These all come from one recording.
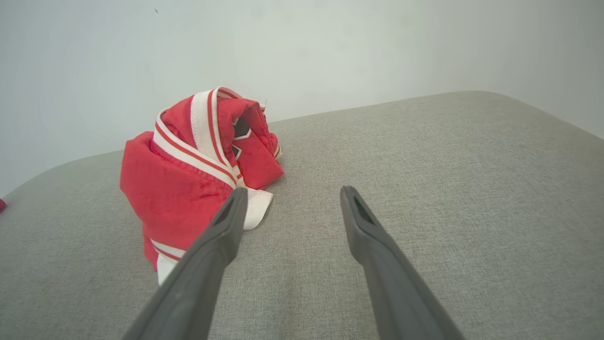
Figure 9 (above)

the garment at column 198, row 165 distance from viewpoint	19.5 centimetres
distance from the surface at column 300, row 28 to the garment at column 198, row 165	48.2 centimetres
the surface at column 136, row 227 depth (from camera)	25.6 centimetres
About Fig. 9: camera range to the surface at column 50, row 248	25.7 centimetres
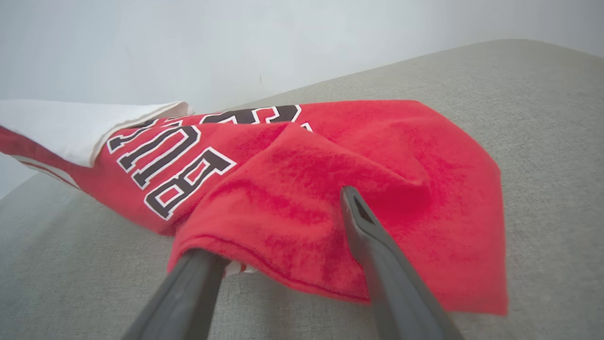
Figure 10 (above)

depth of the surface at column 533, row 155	15.7 centimetres
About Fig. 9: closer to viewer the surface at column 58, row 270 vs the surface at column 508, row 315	the surface at column 508, row 315
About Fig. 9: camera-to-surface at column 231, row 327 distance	16.7 centimetres
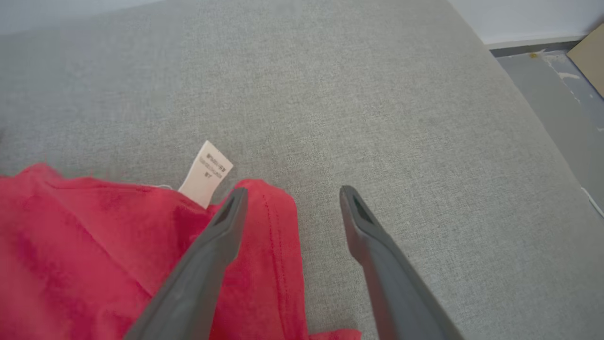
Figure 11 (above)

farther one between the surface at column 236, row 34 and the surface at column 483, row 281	the surface at column 236, row 34
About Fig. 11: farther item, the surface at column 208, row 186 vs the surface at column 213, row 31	the surface at column 213, row 31
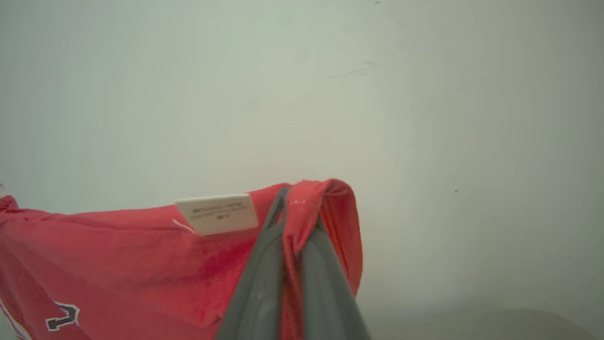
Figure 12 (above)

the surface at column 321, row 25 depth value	40.0 centimetres
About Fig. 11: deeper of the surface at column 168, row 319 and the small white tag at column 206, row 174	the small white tag at column 206, row 174
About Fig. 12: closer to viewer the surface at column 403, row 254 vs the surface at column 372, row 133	the surface at column 372, row 133
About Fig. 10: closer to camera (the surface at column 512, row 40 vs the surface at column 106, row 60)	the surface at column 512, row 40
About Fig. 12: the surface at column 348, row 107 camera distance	43.8 centimetres
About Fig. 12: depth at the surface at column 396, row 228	55.2 centimetres
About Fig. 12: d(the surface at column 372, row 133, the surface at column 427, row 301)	44.9 centimetres
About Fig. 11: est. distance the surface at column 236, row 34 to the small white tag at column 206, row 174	15.5 centimetres
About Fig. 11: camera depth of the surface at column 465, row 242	16.7 centimetres
